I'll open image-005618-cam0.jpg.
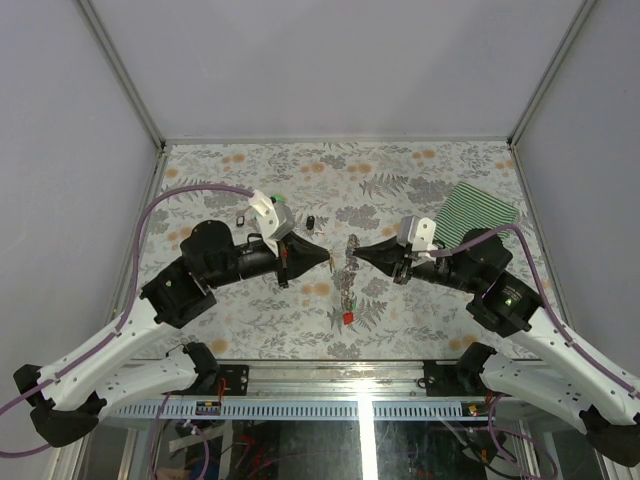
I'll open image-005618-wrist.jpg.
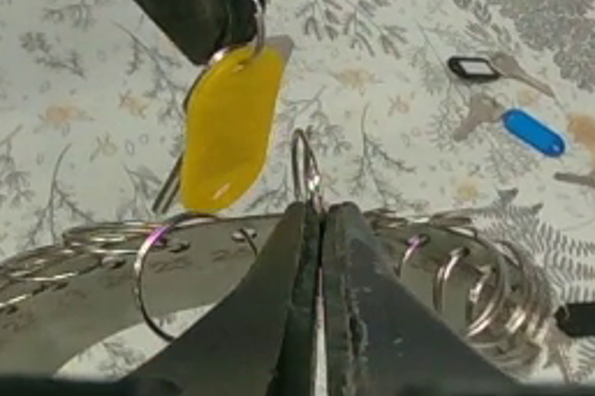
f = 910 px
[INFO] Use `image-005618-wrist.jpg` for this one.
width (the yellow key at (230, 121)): 1.8 cm
